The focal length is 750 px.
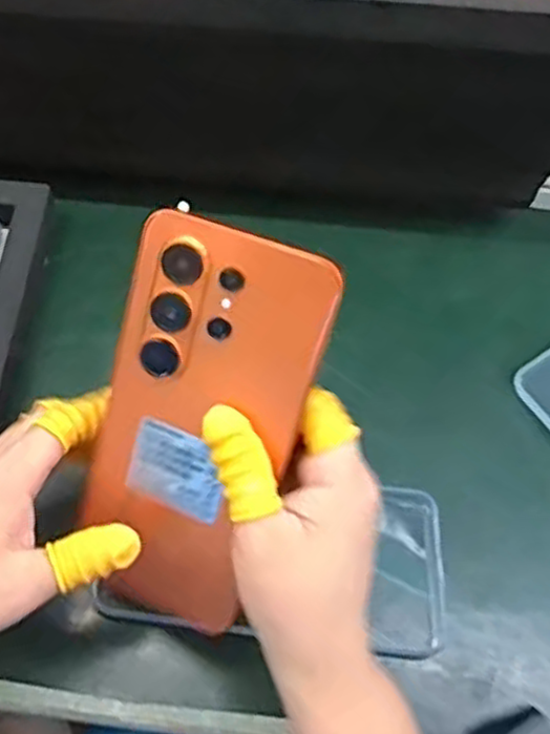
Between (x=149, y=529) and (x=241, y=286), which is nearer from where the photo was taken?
(x=241, y=286)

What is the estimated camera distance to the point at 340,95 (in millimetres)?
434

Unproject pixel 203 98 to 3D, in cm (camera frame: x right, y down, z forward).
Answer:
(-4.3, -15.9, 42.5)

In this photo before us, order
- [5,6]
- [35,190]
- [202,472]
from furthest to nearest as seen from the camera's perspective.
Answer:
[35,190] > [5,6] > [202,472]

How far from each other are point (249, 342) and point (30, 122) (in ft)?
0.892

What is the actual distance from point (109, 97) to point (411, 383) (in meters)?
0.250

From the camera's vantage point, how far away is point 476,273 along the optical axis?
1.660 ft

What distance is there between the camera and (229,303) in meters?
0.280

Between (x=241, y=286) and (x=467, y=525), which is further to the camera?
(x=467, y=525)

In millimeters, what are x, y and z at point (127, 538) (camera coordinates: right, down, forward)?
(-60, 67, 300)

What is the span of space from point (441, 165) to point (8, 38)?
0.907ft

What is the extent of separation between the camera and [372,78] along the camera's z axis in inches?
16.65

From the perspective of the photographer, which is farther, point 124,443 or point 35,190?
point 35,190

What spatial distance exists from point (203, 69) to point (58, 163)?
0.143 meters

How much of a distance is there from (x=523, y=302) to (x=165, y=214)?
29.4 centimetres

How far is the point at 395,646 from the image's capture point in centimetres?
39.8

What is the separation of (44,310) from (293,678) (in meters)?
0.267

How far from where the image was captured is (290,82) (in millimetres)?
421

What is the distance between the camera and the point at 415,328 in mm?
482

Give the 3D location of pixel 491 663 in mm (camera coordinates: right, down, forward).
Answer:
(100, 140, 398)

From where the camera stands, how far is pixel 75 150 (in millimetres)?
479

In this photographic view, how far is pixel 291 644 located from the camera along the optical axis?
11.35 inches

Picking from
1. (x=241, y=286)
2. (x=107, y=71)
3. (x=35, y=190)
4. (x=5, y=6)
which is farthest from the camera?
(x=35, y=190)
